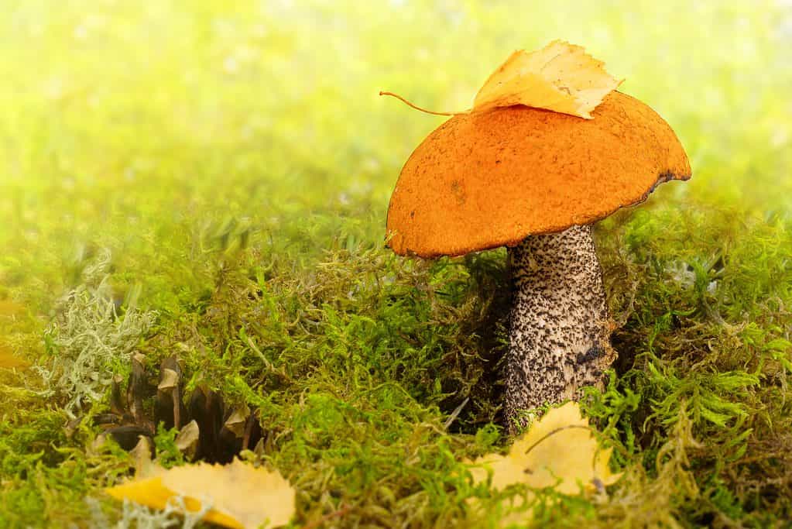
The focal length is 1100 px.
A gripper closing on the bolete mushroom @ (536, 221) needs an opening of about 3.7 inches.
The mushroom stem @ (554, 321) is roughly 1.3 inches across.
The camera's distance to the yellow birch leaf @ (549, 81) comes out to 13.4 inches.
The estimated distance from the bolete mushroom @ (536, 221) to the yellow birch leaf @ (549, 81) is 1.9 inches.
